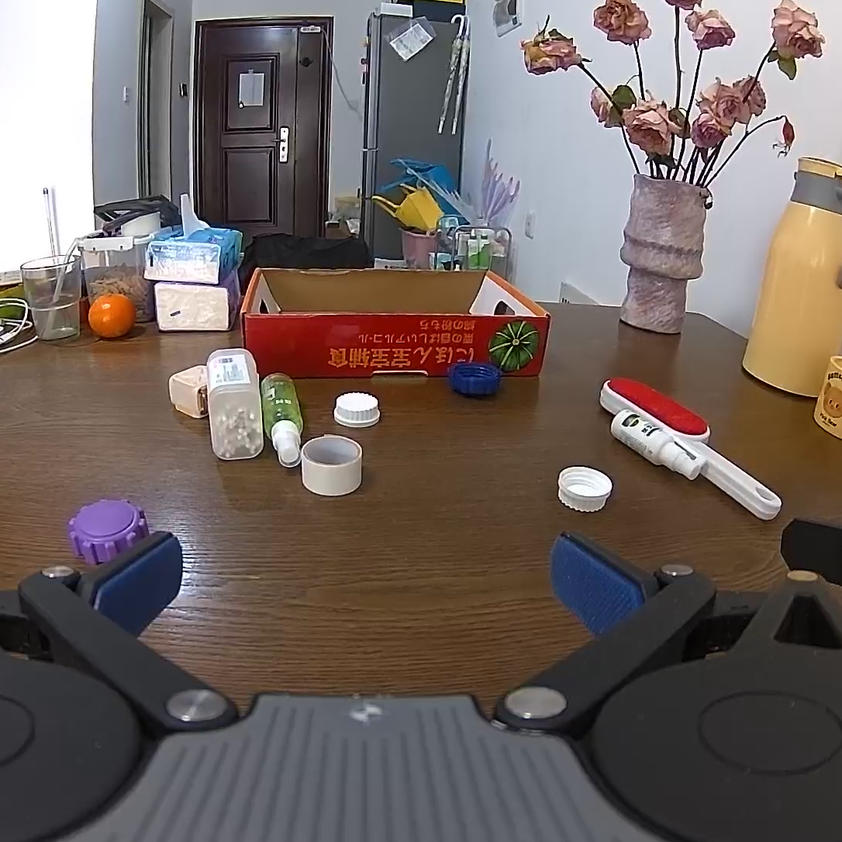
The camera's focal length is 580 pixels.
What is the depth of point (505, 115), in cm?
233.0
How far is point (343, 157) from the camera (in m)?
4.642
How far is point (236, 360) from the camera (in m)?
0.466
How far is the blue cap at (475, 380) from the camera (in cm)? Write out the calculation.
Real size ≈ 5.3 cm
Edges: (447, 380), (501, 380)
Size in pixels = 501 - 447 = 54 px
Distance from the camera = focal length * real size / size in pixels = 580 * 5.3 / 54 = 56.9 cm
